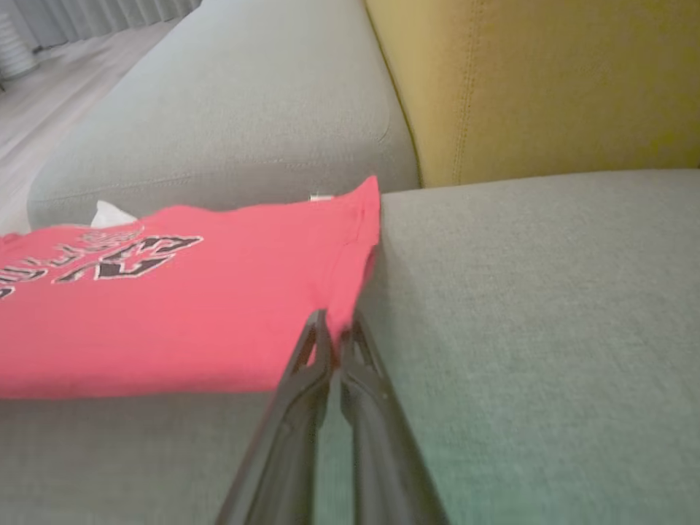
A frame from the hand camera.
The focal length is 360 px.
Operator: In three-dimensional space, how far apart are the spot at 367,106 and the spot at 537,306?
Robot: Roughly 39.0cm in a straight line.
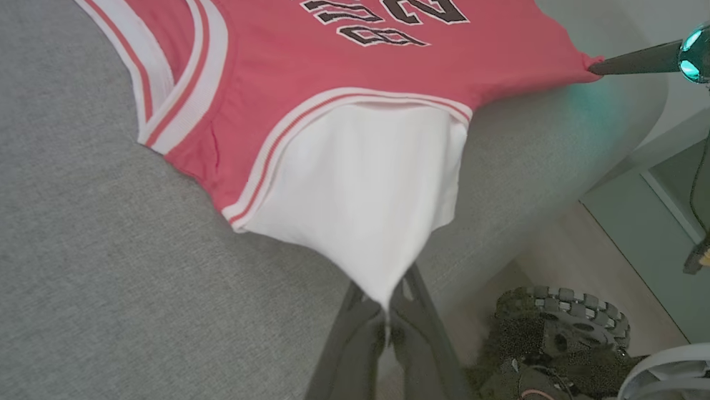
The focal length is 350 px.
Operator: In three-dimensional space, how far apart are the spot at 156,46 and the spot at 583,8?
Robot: Roughly 52.3cm in a straight line.
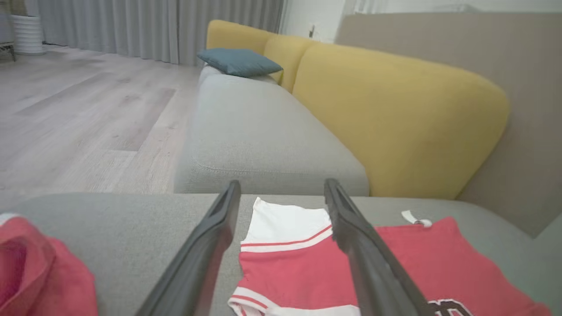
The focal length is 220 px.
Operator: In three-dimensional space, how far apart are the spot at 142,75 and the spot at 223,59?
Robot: Roughly 134.3cm in a straight line.
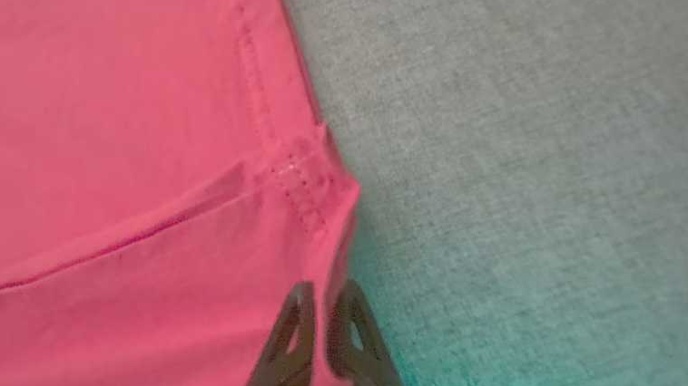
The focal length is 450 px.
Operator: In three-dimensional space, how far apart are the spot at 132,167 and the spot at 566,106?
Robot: Roughly 12.1cm in a straight line.
